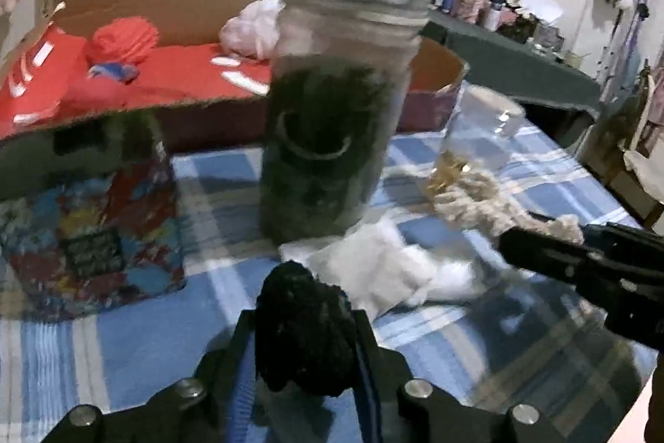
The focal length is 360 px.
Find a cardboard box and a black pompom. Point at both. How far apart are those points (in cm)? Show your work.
Cardboard box: pixel (87, 231), depth ~ 10.8 cm
Black pompom: pixel (303, 316), depth ~ 10.1 cm
Offset in the image plane ~ 7.8 cm
Depth offset = 10.8 - 10.1 = 0.7 cm
Distance = sqrt(offset in the image plane**2 + depth offset**2) = sqrt(7.8**2 + 0.7**2) = 7.8 cm
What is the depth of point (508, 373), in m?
0.140
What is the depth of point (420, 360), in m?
0.142
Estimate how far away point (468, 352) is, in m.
0.147
